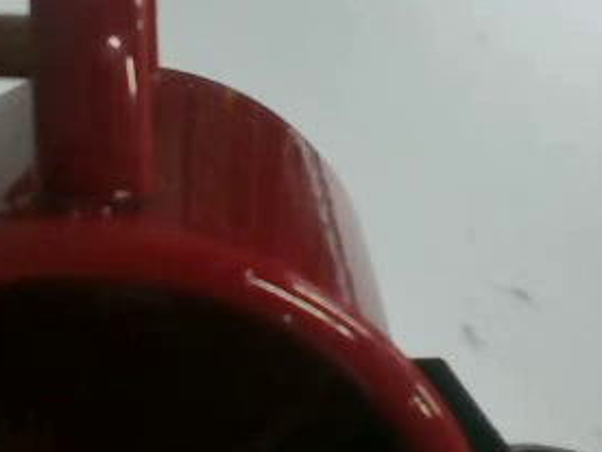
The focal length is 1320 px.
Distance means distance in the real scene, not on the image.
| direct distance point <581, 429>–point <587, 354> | 3.7 cm |
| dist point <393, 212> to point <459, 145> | 5.8 cm |
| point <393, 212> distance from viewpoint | 58.5 cm |
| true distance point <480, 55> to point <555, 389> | 17.1 cm |
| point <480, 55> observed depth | 65.5 cm |
